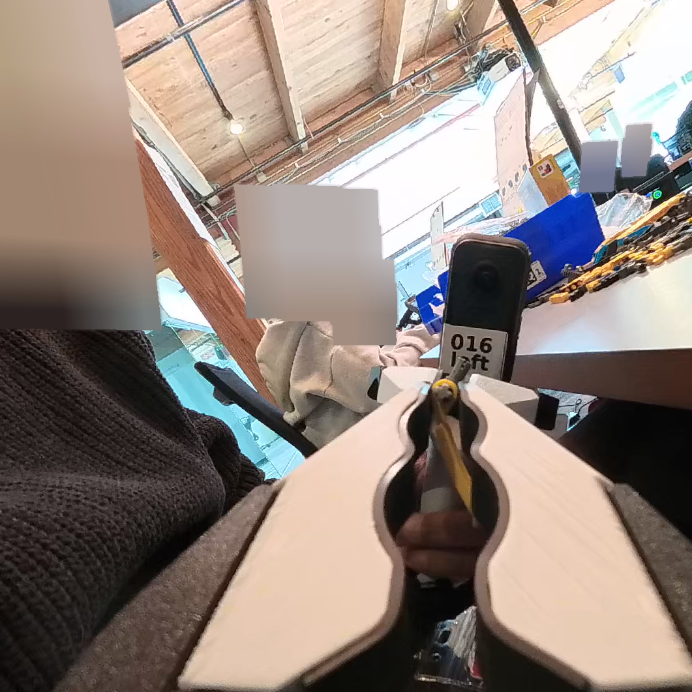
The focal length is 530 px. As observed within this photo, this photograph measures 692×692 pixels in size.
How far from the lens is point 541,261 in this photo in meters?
0.799

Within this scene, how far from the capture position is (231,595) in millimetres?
75

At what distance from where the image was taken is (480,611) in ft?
0.217

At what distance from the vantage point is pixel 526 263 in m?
0.287

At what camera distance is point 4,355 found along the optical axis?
0.239m

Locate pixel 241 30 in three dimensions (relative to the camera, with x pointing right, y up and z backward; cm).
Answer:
(-70.8, 239.6, -491.0)

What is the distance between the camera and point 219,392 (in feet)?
4.545

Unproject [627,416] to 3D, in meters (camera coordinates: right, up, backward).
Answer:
(0.210, -0.051, -0.353)

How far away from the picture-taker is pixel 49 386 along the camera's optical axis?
245 millimetres

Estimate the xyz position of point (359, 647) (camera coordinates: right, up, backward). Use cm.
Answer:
(0.2, -3.9, -6.3)

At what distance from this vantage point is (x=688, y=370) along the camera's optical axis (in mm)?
193

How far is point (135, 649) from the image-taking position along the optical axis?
69mm
